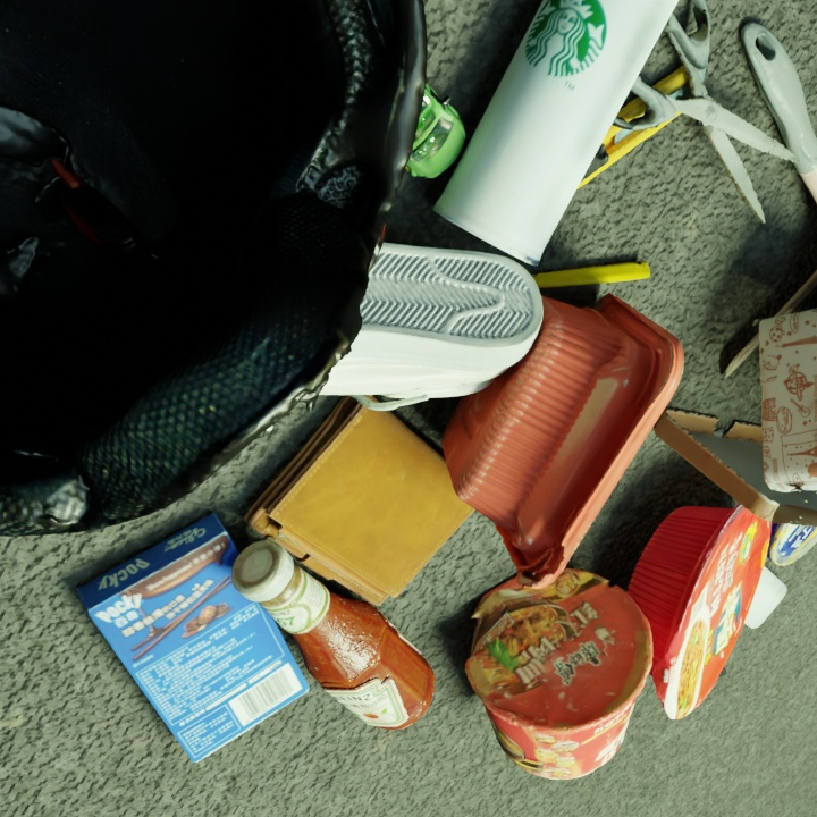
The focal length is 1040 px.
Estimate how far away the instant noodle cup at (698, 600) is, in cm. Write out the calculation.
Edge pixels: (745, 507), (666, 714)
True size ≈ 18.2 cm
Apparent size = √((745 - 666)² + (714 - 507)²) = 222 px
Depth = focal length · true size / apparent size = 1040 · 18.2 / 222 = 85.3 cm
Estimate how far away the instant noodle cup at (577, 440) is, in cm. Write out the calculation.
Edge pixels: (676, 337), (521, 582)
True size ≈ 17.5 cm
Apparent size = √((676 - 521)² + (582 - 337)²) = 290 px
Depth = focal length · true size / apparent size = 1040 · 17.5 / 290 = 62.8 cm
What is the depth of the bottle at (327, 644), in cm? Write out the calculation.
Edge pixels: (248, 546), (419, 718)
True size ≈ 15.5 cm
Apparent size = √((419 - 248)² + (718 - 546)²) = 243 px
Depth = focal length · true size / apparent size = 1040 · 15.5 / 243 = 66.3 cm
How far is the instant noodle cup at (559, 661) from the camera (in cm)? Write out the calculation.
Edge pixels: (569, 568), (568, 779)
True size ≈ 16.0 cm
Apparent size = √((569 - 568)² + (779 - 568)²) = 211 px
Depth = focal length · true size / apparent size = 1040 · 16.0 / 211 = 78.9 cm
